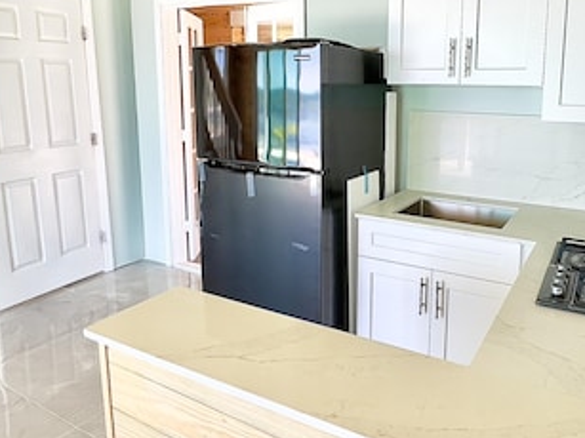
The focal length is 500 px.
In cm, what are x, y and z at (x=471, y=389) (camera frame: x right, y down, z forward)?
(33, 31, 91)

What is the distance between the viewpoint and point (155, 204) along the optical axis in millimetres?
4152

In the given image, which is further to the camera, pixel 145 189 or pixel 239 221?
pixel 145 189

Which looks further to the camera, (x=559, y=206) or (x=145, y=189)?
(x=145, y=189)

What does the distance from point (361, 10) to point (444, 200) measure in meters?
1.19

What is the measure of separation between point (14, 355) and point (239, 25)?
2.99 meters

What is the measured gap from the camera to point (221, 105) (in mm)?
2541

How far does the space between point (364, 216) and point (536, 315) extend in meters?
1.23

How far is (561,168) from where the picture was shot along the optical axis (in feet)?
7.47

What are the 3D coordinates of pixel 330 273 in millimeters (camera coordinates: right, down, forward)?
(200, 243, 2380)

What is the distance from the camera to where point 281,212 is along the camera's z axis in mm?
2444

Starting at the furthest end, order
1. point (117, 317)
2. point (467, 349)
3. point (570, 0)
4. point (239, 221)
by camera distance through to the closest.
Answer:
point (239, 221), point (467, 349), point (570, 0), point (117, 317)

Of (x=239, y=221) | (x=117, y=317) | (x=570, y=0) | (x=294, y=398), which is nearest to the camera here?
(x=294, y=398)

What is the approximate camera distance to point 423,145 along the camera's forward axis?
2.71 metres

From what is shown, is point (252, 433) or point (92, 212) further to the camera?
point (92, 212)

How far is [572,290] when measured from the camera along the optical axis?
1.35 m

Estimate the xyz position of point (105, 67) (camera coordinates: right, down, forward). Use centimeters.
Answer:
(-129, -111, 374)

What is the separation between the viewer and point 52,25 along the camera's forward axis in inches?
134

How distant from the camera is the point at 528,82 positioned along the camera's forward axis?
6.48 feet

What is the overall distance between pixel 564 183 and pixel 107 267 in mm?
3278

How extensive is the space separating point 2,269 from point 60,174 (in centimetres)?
67

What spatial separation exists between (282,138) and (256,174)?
26 centimetres

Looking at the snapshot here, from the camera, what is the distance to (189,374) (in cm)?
103
